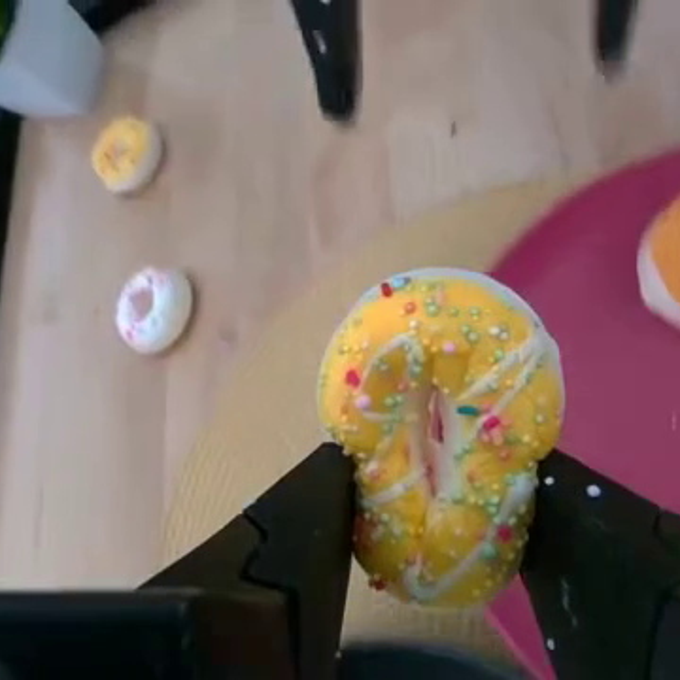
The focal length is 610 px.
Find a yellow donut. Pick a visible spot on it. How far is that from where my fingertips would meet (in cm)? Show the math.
Where the fingertips would meet: pixel (424, 453), depth ≈ 11.0 cm
Yellow donut: pixel (441, 397), depth ≈ 8.8 cm
Ahead = object depth - fingertip depth = 8.8 - 11.0 = -2.2 cm
Right of the fingertips ≈ 0.0 cm
Down from the fingertips ≈ -1.2 cm
Total distance = sqrt(ahead^2 + right^2 + down^2) = sqrt((-2.2)^2 + 0.0^2 + (-1.2)^2) = 2.5 cm
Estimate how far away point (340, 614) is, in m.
0.088
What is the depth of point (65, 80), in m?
0.406
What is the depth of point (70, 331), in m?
0.377
